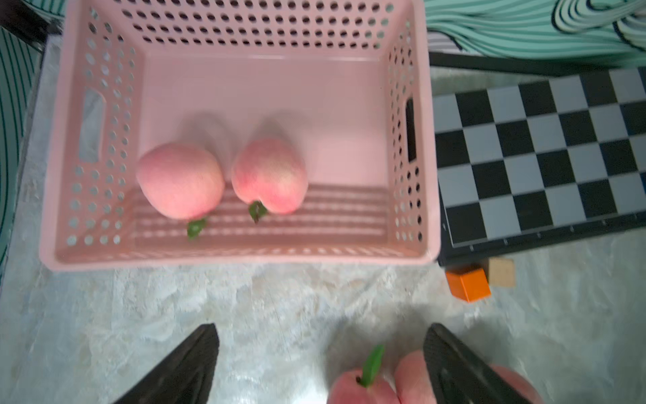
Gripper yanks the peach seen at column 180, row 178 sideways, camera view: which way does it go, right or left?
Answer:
right
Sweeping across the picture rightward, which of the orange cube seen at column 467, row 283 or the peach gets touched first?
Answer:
the peach
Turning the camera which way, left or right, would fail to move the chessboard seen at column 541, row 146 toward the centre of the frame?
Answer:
left
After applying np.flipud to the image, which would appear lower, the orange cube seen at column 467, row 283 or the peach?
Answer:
the peach
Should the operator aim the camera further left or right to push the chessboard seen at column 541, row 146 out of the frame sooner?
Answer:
left
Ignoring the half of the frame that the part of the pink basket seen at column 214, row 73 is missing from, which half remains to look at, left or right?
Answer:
left
